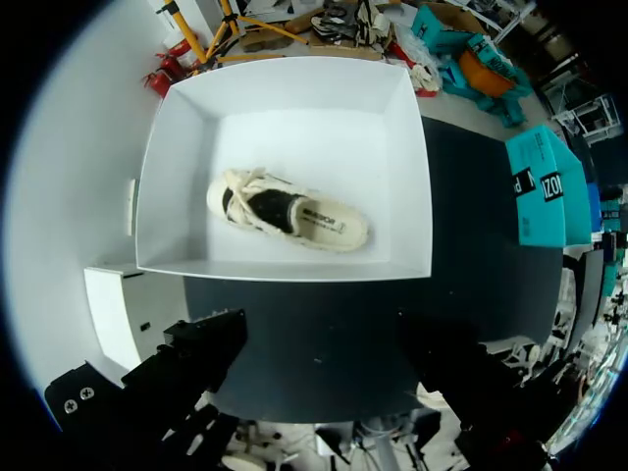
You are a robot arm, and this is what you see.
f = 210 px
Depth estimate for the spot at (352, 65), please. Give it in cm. 21.6 cm
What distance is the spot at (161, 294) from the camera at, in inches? 24.9 in
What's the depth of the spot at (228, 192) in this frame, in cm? 28.3 cm
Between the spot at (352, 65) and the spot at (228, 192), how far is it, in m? 0.267 m
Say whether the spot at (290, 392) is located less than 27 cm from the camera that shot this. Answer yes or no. no
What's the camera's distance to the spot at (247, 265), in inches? 11.8 in
